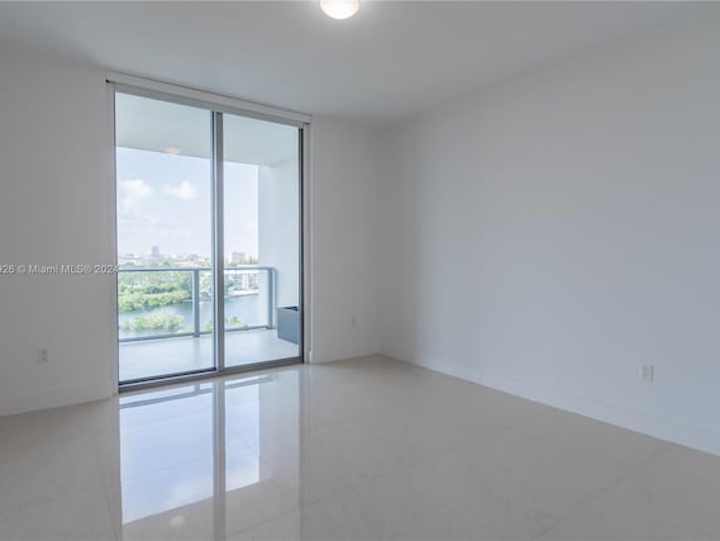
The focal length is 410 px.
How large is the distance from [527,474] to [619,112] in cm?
236

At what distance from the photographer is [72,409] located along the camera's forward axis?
3000mm

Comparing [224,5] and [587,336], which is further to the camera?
[587,336]

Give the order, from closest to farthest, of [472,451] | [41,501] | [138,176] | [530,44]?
[41,501], [472,451], [530,44], [138,176]

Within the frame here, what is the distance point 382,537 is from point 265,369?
106 inches

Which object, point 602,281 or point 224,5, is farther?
point 602,281

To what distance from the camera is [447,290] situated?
3.99m

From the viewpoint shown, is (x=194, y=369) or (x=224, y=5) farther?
(x=194, y=369)

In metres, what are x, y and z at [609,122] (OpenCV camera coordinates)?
(1.69, -1.01, 2.75)

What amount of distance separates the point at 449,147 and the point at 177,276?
297cm

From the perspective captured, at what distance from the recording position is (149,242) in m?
3.69

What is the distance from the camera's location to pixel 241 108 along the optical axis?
381 cm

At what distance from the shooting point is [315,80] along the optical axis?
3392mm

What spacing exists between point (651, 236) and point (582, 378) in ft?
3.57

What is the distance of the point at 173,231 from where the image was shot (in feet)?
12.5

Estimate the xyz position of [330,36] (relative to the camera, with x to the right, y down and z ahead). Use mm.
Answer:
(-193, -1560, 2710)

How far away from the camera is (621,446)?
95.9 inches

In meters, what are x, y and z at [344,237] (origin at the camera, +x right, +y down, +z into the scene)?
(-0.17, -0.37, 4.58)

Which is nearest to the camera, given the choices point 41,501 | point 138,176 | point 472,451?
point 41,501

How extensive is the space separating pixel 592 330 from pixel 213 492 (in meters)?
2.61

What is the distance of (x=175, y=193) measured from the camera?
3.81 metres

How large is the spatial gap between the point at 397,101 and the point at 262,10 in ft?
5.66

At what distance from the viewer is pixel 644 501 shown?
189cm
